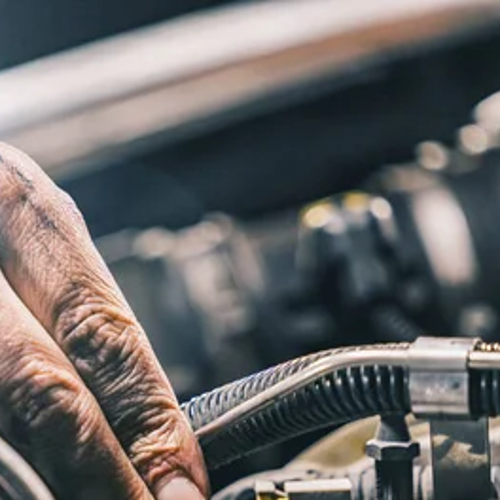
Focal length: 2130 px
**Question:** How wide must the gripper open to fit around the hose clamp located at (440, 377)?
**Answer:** Roughly 0.016 m

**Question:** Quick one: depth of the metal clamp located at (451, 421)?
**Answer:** Roughly 0.437 m

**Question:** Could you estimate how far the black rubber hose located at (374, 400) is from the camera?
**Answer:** Roughly 0.446 m

